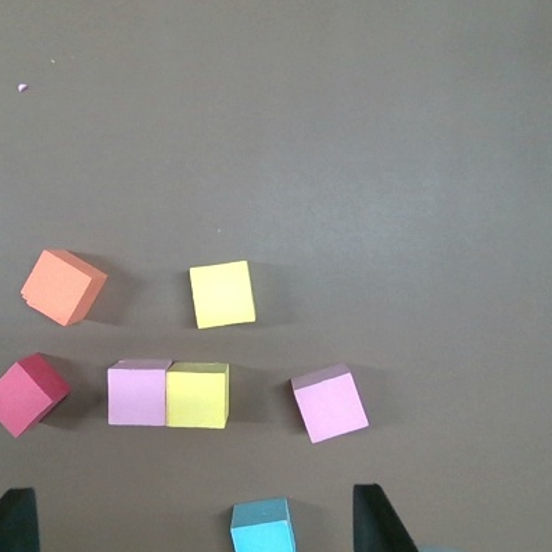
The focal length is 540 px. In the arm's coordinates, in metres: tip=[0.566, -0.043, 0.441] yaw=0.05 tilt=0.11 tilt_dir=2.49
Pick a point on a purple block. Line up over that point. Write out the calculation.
Purple block: at (138, 382)
Going straight down, the gripper lands at: (250, 331)
Gap right in the picture ~ -0.113 m
Gap up in the picture ~ -0.044 m
Picture right, in the arm's axes = (cos(yaw), sin(yaw)) = (cos(0.05), sin(0.05)) = (0.999, 0.050)
Picture up, in the arm's axes = (-sin(yaw), cos(yaw)) = (-0.050, 0.999)
Move = gap right * picture right + gap up * picture up = -0.113 * (0.999, 0.050) + (-0.044) * (-0.050, 0.999) = (-0.111, -0.050) m
Goal = tip + move = (0.566, -0.043) + (-0.111, -0.050) = (0.455, -0.093) m
Length of the move = sqrt((-0.111)**2 + (-0.050)**2) = 0.122 m
Lined up before moving (within 0.02 m)? 0.122 >= 0.02, so no
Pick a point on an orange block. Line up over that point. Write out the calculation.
Orange block: at (64, 285)
Going straight down, the gripper lands at: (250, 331)
Gap right in the picture ~ -0.190 m
Gap up in the picture ~ 0.056 m
Picture right, in the arm's axes = (cos(yaw), sin(yaw)) = (cos(0.05), sin(0.05)) = (0.999, 0.050)
Picture up, in the arm's axes = (-sin(yaw), cos(yaw)) = (-0.050, 0.999)
Move = gap right * picture right + gap up * picture up = -0.190 * (0.999, 0.050) + 0.056 * (-0.050, 0.999) = (-0.193, 0.046) m
Goal = tip + move = (0.566, -0.043) + (-0.193, 0.046) = (0.373, 0.003) m
Length of the move = sqrt((-0.193)**2 + 0.046**2) = 0.198 m
Lined up before moving (within 0.02 m)? 0.198 >= 0.02, so no
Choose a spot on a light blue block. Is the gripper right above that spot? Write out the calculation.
Light blue block: at (264, 544)
Going straight down, the gripper lands at: (250, 331)
Gap right in the picture ~ 0.014 m
Gap up in the picture ~ -0.218 m
Picture right, in the arm's axes = (cos(yaw), sin(yaw)) = (cos(0.05), sin(0.05)) = (0.999, 0.050)
Picture up, in the arm's axes = (-sin(yaw), cos(yaw)) = (-0.050, 0.999)
Move = gap right * picture right + gap up * picture up = 0.014 * (0.999, 0.050) + (-0.218) * (-0.050, 0.999) = (0.025, -0.217) m
Goal = tip + move = (0.566, -0.043) + (0.025, -0.217) = (0.591, -0.260) m
Length of the move = sqrt(0.025**2 + (-0.217)**2) = 0.218 m
Lined up (within 0.02 m)? 0.218 >= 0.02, so no
